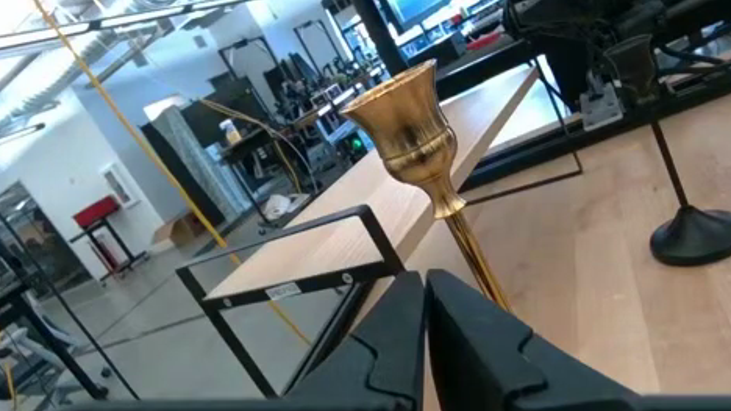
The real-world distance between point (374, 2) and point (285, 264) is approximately 34.1in.
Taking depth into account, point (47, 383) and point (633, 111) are 151.1in apart.
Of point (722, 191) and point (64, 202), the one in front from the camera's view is point (722, 191).
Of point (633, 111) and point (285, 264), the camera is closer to point (285, 264).
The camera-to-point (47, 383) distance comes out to 130.8in.
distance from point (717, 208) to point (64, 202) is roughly 230.0in
